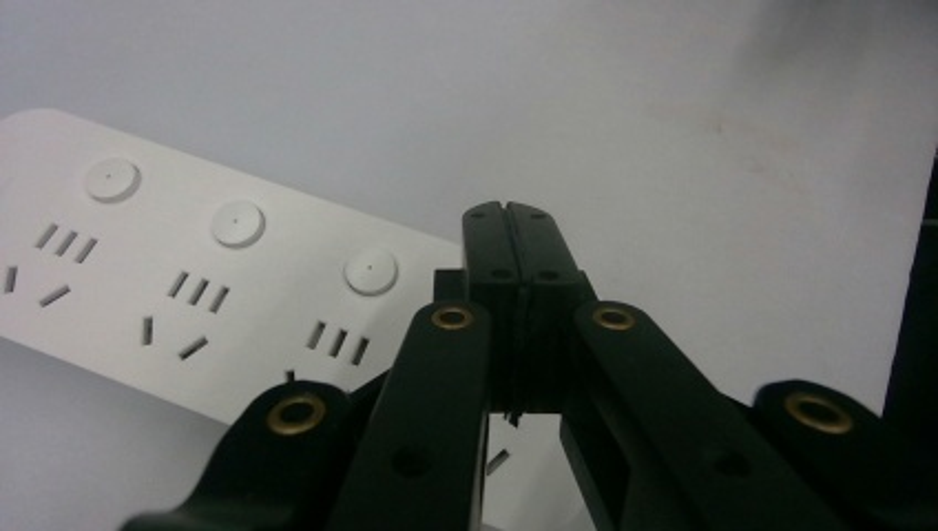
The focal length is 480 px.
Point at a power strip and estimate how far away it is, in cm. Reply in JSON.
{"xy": [202, 266], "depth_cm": 13.8}
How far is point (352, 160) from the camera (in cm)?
19.0
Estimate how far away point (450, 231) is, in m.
0.181
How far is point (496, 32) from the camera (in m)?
0.222
